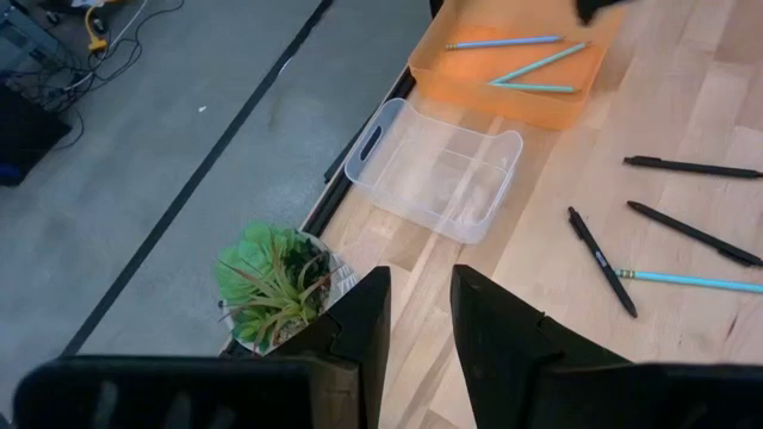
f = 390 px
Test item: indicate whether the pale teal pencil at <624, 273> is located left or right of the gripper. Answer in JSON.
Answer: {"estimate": "right"}
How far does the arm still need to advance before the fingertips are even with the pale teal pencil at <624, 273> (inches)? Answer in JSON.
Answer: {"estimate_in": 11.7}
